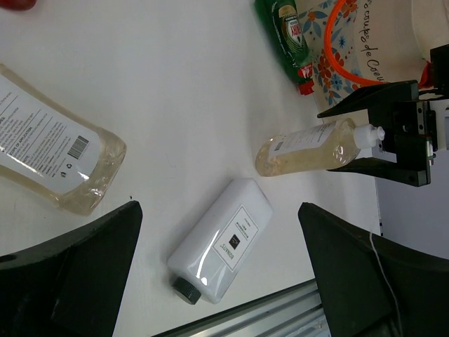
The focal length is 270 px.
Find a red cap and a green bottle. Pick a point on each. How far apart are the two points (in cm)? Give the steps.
Red cap: pixel (306, 88), depth ≈ 54.6 cm
Green bottle: pixel (278, 14), depth ≈ 48.8 cm
Gap across the image ≈ 13.4 cm
Depth gap = 54.6 − 48.8 = 5.8 cm
Straight-line distance = √(gap across the image² + depth gap²) = √(13.4² + 5.8²) = 14.6 cm
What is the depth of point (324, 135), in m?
0.380
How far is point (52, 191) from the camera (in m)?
0.235
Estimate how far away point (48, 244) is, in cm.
8.6
